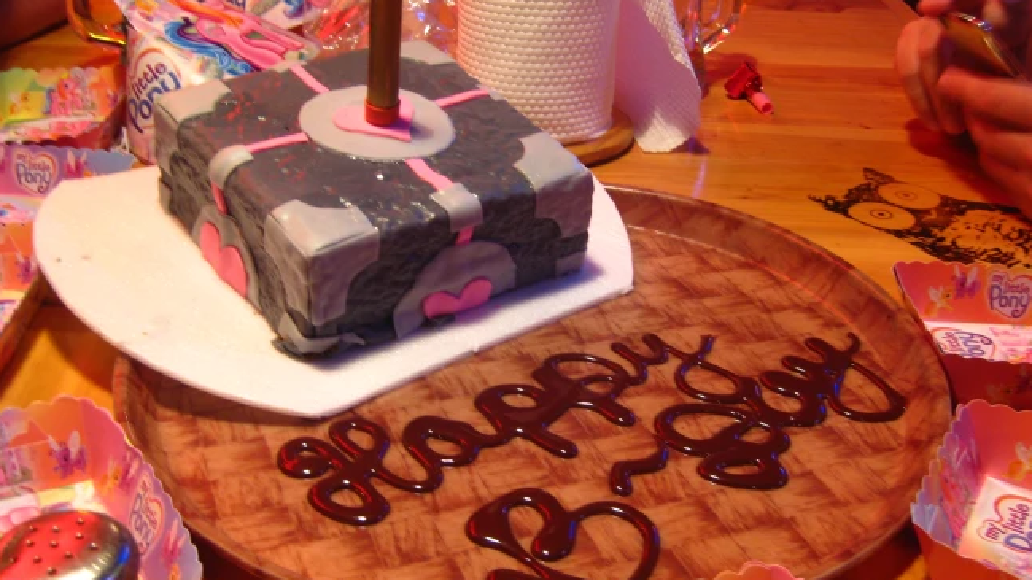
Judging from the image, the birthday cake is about 201mm long.
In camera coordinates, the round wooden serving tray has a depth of 642mm.
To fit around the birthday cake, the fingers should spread 143mm.
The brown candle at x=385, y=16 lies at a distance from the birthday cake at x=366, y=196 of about 81mm.
